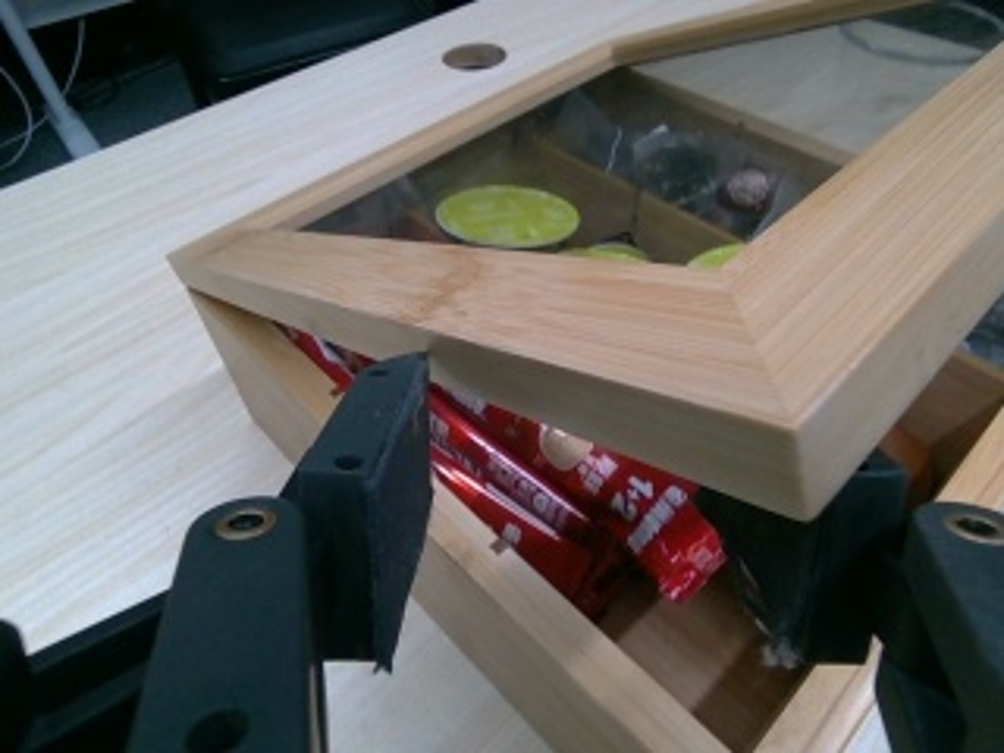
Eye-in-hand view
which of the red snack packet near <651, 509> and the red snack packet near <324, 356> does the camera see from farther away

It would be the red snack packet near <324, 356>.

